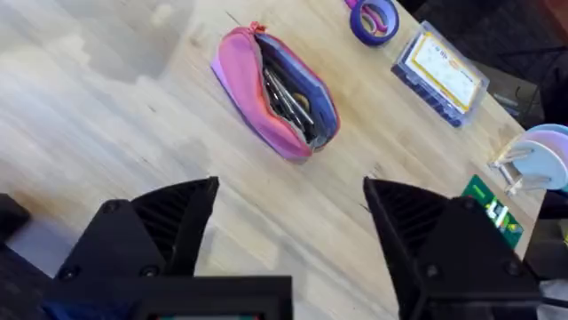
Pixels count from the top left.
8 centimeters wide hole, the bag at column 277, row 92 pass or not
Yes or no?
No.
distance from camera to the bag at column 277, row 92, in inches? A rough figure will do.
20 inches.
